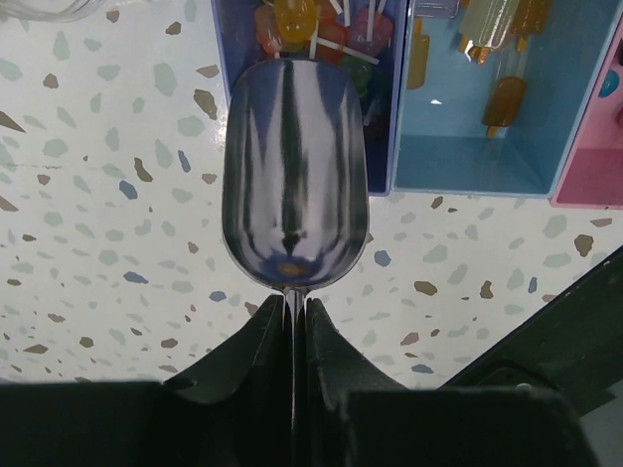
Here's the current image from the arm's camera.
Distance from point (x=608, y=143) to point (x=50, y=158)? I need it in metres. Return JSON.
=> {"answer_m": 0.368}
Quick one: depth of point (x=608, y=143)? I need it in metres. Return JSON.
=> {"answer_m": 0.224}
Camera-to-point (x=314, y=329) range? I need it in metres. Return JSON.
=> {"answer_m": 0.103}
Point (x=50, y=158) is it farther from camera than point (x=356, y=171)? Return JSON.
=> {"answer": true}
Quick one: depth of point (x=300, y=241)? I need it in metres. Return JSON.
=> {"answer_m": 0.140}
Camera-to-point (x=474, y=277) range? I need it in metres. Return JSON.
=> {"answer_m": 0.297}
